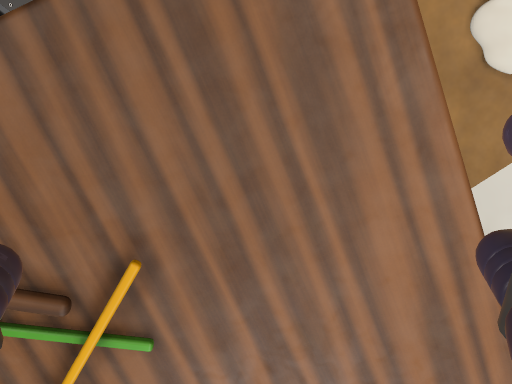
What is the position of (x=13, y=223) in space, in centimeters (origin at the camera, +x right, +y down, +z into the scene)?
(-28.2, 3.7, 54.8)

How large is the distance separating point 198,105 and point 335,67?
149mm

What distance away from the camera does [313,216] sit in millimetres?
543

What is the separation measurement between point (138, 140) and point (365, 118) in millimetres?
246

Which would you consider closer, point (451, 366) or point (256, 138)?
point (256, 138)

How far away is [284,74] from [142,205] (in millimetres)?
216

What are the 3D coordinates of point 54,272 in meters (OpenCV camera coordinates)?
(-0.243, 0.097, 0.569)

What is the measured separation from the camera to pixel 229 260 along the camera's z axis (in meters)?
0.562

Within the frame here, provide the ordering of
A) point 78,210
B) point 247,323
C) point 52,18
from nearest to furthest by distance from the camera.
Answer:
point 52,18 < point 78,210 < point 247,323

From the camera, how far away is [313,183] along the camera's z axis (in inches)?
20.86

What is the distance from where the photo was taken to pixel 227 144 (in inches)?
20.30

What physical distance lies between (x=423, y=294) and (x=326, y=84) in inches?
11.15

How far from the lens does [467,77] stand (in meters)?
1.250

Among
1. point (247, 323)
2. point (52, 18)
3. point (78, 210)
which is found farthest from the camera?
point (247, 323)

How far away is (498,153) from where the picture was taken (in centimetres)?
131.8

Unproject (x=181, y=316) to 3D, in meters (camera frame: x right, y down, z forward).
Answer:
(-0.093, 0.155, 0.589)

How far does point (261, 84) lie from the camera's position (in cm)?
49.4

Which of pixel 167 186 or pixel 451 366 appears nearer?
pixel 167 186

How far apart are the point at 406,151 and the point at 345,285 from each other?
176mm

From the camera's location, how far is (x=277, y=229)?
54.9 centimetres

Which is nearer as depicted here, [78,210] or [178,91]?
[178,91]

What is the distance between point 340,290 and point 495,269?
436 millimetres

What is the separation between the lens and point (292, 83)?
1.619 feet
